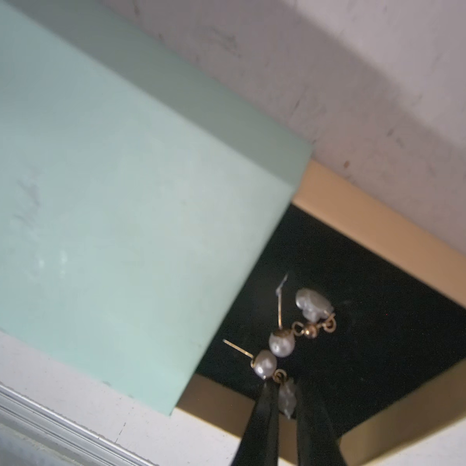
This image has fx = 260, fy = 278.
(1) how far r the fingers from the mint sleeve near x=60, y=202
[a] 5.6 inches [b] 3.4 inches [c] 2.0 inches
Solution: [b]
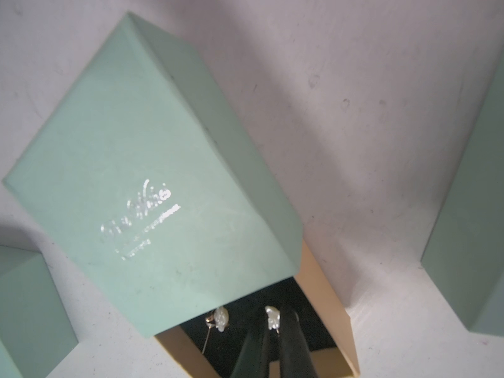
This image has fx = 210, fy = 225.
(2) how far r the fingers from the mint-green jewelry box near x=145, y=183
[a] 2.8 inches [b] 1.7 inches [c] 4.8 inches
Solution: [a]
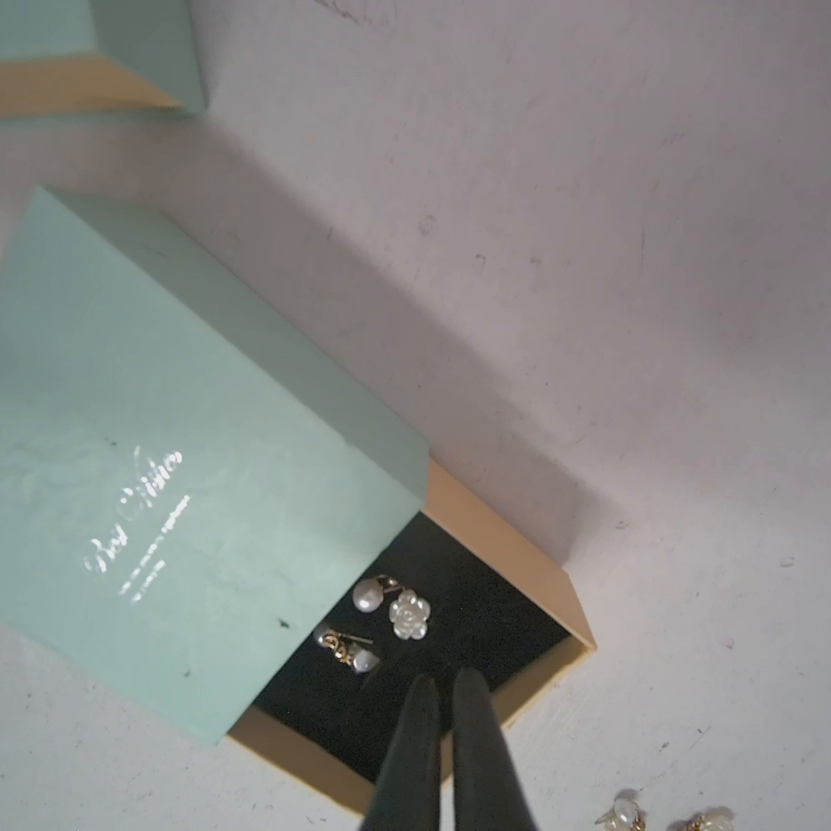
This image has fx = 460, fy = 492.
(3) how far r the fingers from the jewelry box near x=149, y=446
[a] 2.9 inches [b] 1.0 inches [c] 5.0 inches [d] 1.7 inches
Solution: [a]
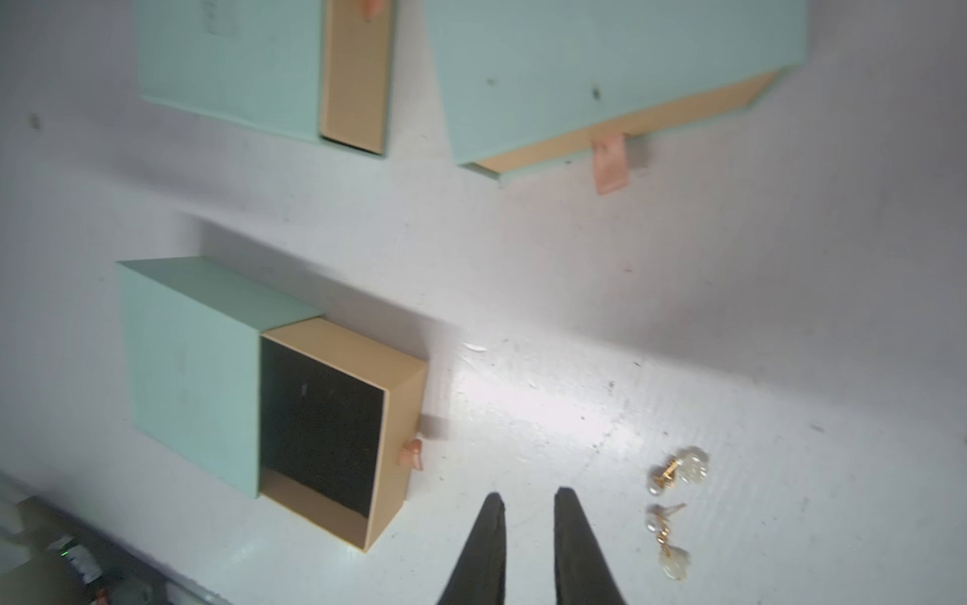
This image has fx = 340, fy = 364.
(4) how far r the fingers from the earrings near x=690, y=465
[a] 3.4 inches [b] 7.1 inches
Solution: [a]
